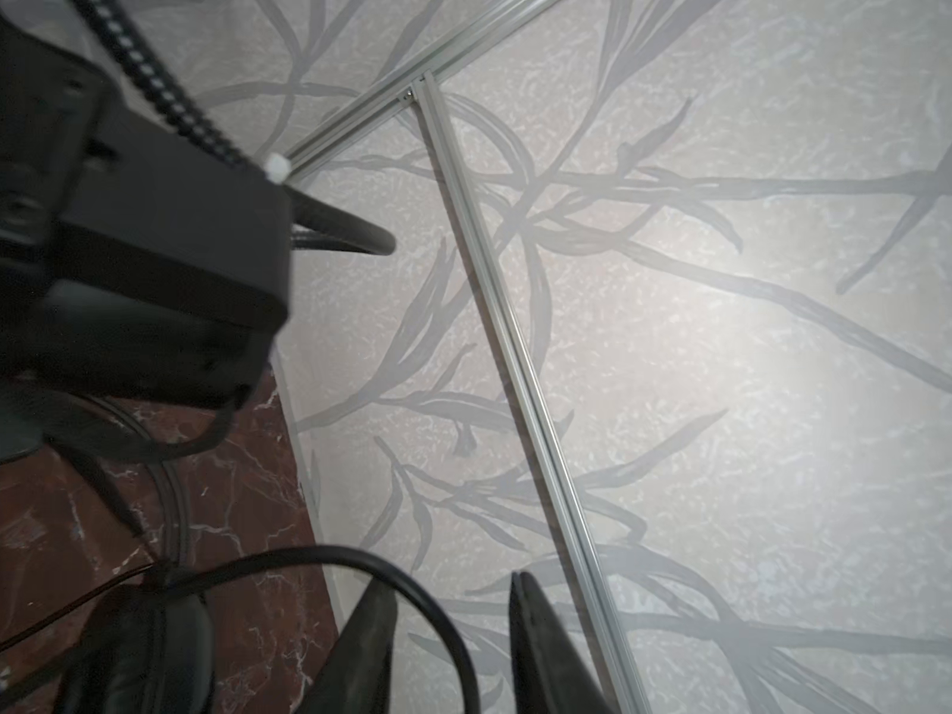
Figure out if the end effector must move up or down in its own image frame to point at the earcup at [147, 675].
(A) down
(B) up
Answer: A
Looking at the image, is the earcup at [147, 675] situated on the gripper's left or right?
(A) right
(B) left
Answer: B
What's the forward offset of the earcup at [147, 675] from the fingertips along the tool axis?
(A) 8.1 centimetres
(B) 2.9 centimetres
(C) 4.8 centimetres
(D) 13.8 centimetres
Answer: C
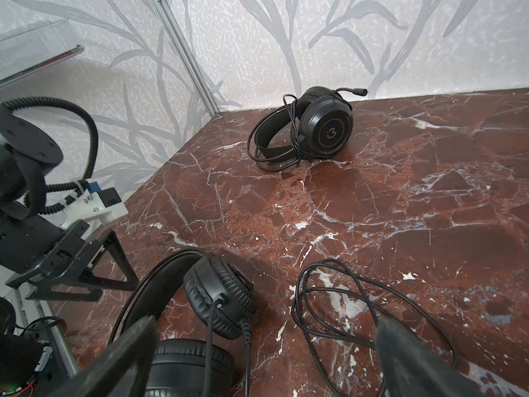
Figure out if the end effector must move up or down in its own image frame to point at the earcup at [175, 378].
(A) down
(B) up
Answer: A
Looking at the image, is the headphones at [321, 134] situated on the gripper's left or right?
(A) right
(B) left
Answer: A
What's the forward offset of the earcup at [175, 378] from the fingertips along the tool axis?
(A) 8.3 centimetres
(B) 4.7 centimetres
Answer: B
